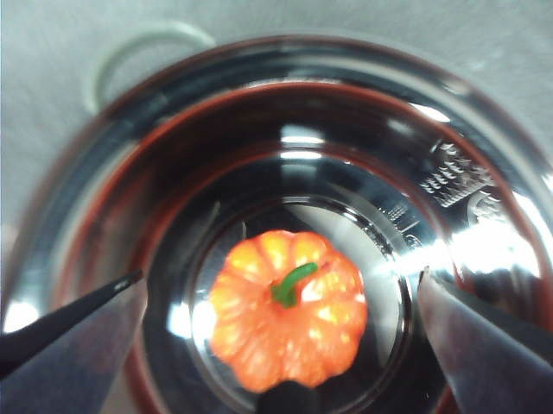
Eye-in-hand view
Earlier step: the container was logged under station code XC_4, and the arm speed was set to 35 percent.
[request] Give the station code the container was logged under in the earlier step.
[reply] Station code XC_4
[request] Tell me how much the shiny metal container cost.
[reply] I can't tell what the container cost from a photo.
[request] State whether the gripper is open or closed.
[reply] The gripper is open, with its fingers spread apart.
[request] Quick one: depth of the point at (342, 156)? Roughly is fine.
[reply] It's about 24 cm away.
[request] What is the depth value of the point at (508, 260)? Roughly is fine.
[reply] Somewhere near 19 cm.
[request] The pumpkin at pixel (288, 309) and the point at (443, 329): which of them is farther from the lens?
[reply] The pumpkin at pixel (288, 309), it's more distant.
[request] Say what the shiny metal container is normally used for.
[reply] It is normally used for holding things such as food or liquids.
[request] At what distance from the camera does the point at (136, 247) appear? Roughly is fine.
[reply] Looks like 20 cm.
